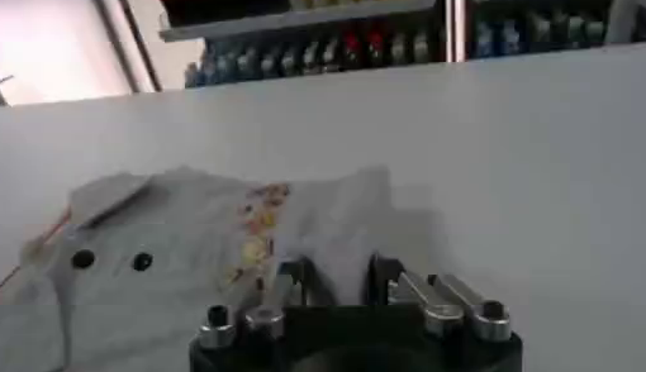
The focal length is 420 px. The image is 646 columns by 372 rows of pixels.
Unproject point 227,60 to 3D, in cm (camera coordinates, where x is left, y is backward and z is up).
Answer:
(32.5, -142.7, 42.8)

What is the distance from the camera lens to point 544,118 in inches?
15.36

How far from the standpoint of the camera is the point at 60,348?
26.5 cm

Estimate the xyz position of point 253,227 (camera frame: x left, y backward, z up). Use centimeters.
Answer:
(5.2, -32.1, -3.1)

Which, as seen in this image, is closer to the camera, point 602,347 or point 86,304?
point 602,347

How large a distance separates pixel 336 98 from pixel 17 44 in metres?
2.507

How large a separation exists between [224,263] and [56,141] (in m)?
0.413

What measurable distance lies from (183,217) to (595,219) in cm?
31.1

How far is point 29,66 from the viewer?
7.657ft

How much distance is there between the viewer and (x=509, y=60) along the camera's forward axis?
51.5 centimetres

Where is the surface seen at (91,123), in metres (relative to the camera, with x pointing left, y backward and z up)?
(0.329, -0.599, 0.089)

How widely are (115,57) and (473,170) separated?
223.1 cm

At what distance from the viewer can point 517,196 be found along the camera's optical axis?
30.7cm

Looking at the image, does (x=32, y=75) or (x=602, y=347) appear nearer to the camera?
(x=602, y=347)

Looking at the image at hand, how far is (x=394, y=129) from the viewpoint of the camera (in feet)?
1.386

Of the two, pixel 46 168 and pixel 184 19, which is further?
pixel 184 19

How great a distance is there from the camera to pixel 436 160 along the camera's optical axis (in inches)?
14.43

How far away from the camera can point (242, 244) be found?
30.9 cm

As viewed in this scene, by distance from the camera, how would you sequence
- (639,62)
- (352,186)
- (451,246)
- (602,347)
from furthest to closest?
(639,62) > (352,186) > (451,246) > (602,347)

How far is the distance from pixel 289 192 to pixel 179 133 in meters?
0.238

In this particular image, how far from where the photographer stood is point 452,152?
0.372 m

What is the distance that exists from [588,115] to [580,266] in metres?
0.197

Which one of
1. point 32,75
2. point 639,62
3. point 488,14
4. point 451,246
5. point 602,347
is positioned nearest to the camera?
point 602,347
